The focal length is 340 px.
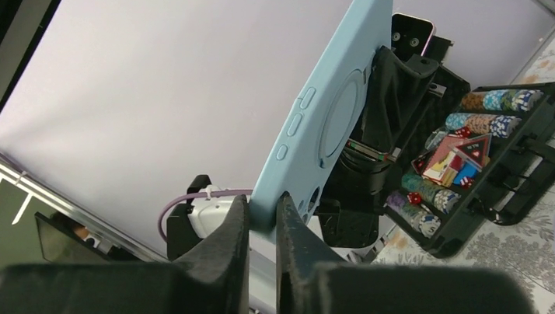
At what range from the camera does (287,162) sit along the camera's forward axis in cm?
14.6

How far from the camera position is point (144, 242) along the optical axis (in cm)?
86.7

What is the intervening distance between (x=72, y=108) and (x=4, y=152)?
21.7cm

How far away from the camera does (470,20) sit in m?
0.77

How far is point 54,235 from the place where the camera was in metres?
0.71

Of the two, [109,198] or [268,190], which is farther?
[109,198]

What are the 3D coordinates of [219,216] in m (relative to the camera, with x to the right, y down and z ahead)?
(-0.075, 0.076, 0.429)

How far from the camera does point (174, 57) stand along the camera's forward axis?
0.77 meters

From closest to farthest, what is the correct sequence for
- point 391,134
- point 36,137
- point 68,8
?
point 391,134 → point 68,8 → point 36,137

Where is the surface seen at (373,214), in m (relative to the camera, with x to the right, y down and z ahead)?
(0.102, 0.062, 0.361)

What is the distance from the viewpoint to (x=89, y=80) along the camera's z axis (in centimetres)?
77.9

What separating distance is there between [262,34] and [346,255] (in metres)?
0.59

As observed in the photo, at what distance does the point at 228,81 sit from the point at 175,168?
252 millimetres

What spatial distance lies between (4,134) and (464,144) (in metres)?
1.02

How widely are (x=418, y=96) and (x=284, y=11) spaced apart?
1.868ft

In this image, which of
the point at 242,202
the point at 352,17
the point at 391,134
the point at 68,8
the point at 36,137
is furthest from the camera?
the point at 36,137

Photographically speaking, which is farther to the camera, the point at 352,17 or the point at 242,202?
the point at 352,17

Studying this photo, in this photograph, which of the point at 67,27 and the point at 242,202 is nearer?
the point at 242,202

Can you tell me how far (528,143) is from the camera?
0.52 meters

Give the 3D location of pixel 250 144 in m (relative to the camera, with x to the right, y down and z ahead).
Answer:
(-0.066, -0.029, 0.820)

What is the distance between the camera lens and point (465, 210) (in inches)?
21.56

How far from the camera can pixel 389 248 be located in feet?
2.45

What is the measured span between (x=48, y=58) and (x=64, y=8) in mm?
123
